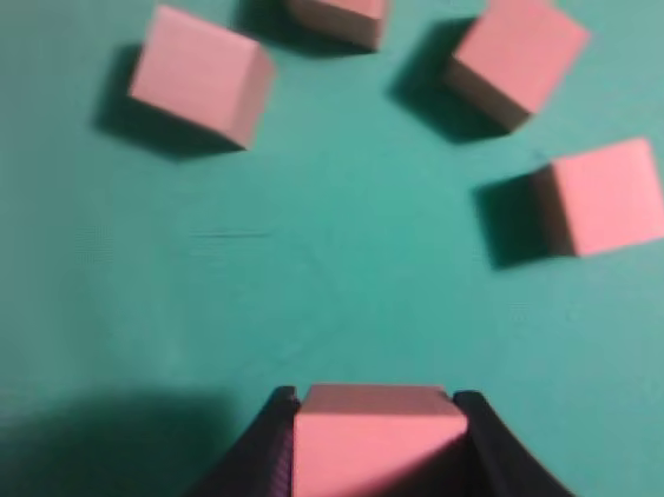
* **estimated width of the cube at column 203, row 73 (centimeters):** 4.0
